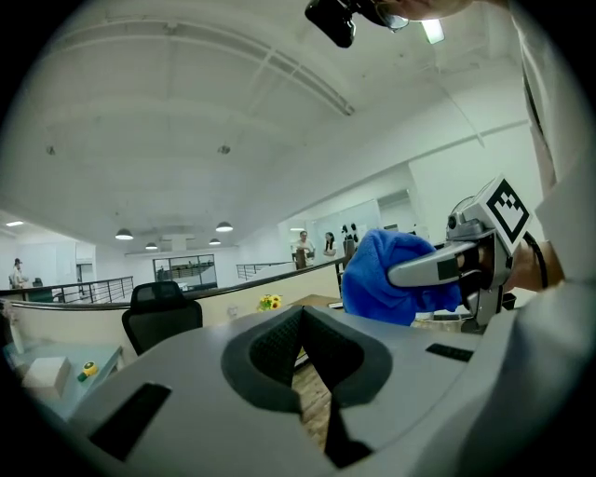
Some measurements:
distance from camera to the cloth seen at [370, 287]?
~14.9 centimeters
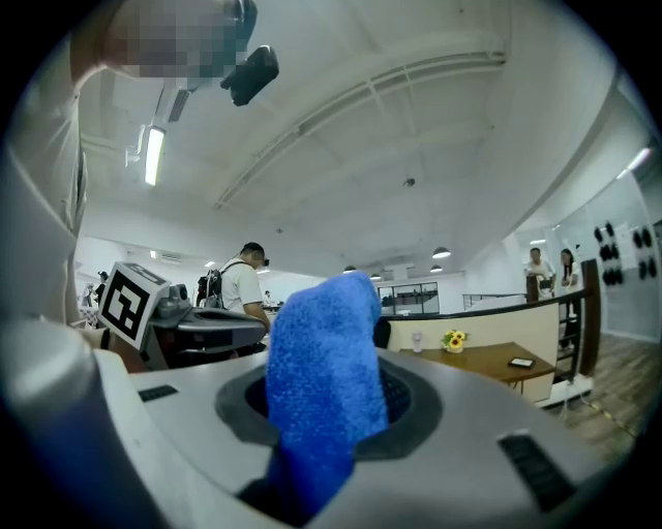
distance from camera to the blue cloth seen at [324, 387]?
~5.8 centimeters
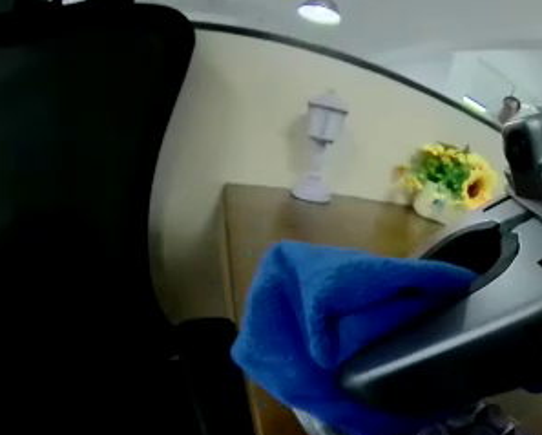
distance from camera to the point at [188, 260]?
~58.8 centimeters
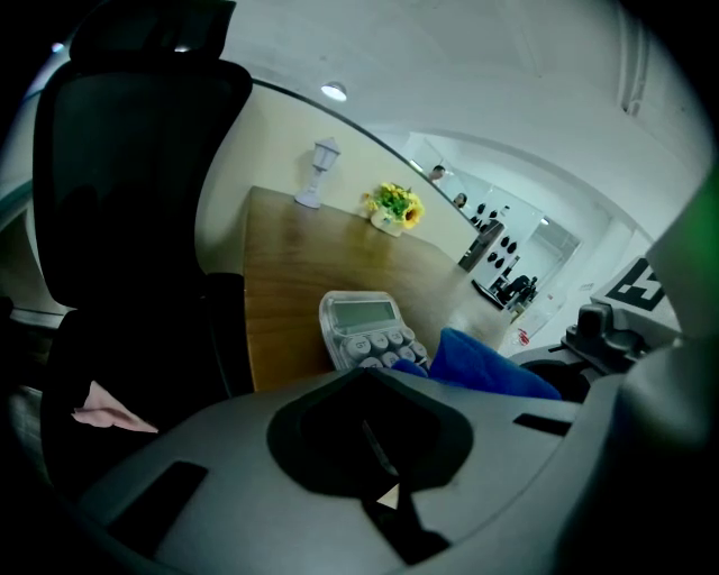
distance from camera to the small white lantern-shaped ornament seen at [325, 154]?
~35.7 centimeters
